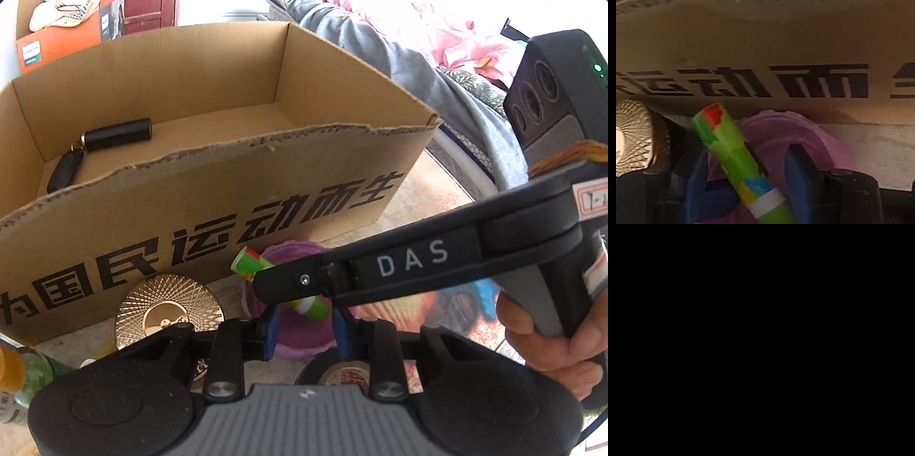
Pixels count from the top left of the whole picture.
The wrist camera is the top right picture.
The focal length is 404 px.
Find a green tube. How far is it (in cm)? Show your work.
Position in the image: (743, 178)
Endpoints: (730, 184), (759, 165)
Size in the image = sqrt((759 - 730)^2 + (184 - 165)^2) = 35 px
Actual size: about 1.3 cm
Depth = focal length * actual size / size in the image = 404 * 1.3 / 35 = 15.0 cm
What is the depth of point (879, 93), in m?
0.131
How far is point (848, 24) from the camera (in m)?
0.092
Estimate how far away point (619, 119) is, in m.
0.203
